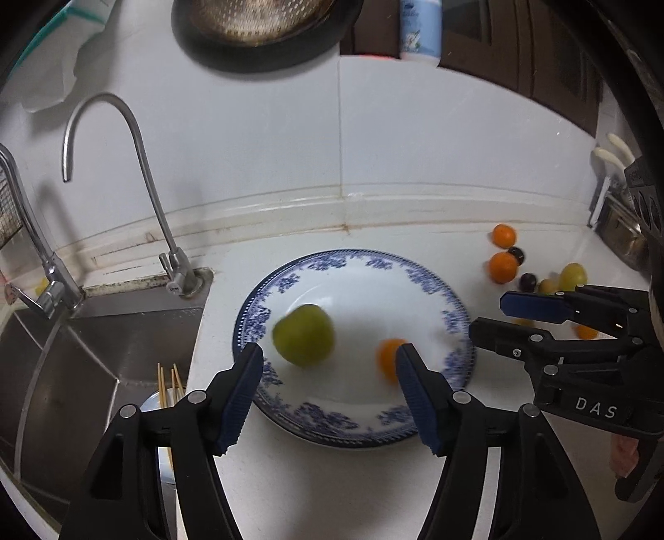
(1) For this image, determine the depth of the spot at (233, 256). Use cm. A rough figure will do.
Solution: About 33 cm from the camera.
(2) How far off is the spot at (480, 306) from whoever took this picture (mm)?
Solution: The camera is 246 mm from the spot at (480, 306).
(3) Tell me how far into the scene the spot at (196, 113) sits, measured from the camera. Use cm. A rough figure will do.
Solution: Roughly 24 cm.
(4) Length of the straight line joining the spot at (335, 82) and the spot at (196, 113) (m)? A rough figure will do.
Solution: Looks like 0.18 m.
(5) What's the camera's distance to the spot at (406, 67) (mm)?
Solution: The camera is 232 mm from the spot at (406, 67).
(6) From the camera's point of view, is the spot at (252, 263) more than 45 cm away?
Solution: No
